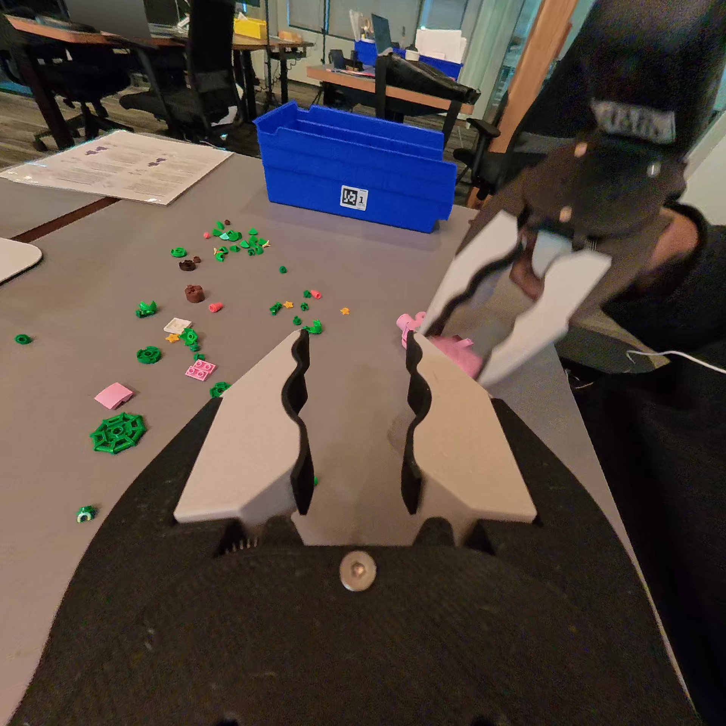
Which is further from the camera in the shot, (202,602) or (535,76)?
(535,76)

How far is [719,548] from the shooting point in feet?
0.581

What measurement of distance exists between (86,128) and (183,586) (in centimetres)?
324.7

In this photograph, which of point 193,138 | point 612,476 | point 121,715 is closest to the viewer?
point 121,715

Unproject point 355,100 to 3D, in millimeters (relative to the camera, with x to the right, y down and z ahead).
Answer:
(-37, -1308, 1518)

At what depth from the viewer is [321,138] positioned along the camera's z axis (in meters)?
0.407

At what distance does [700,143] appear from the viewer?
2.090 meters

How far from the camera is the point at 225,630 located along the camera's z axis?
44mm

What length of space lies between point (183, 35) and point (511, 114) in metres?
2.316

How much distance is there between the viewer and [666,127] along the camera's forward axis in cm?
14.5

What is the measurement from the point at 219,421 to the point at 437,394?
6.4cm

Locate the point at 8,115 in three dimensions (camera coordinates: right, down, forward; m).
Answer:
(-2.851, -1.993, 2.452)

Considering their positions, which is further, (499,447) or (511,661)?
(499,447)

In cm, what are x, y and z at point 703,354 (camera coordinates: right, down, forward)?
(28.1, -0.7, 25.2)

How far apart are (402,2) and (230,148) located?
4594 mm

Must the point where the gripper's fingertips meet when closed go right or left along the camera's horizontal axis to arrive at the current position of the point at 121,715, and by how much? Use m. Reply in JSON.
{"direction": "left", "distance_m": 0.029}

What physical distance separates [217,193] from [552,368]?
0.528 metres

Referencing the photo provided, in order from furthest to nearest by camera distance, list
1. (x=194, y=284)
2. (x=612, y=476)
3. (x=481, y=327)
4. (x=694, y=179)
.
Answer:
(x=694, y=179), (x=481, y=327), (x=194, y=284), (x=612, y=476)

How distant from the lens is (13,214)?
0.352 meters

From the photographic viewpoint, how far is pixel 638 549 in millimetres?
206

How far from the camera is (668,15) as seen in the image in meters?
0.102

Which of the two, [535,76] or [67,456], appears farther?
[535,76]

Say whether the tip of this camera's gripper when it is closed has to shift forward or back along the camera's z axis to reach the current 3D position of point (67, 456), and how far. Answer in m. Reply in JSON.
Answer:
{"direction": "forward", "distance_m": 0.036}

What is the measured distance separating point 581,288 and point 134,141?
0.771 meters

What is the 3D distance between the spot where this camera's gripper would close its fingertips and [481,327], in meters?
0.239

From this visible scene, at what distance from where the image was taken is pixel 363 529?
0.187 m

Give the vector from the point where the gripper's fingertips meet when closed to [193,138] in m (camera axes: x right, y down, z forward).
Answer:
(-1.081, -1.414, 1.789)
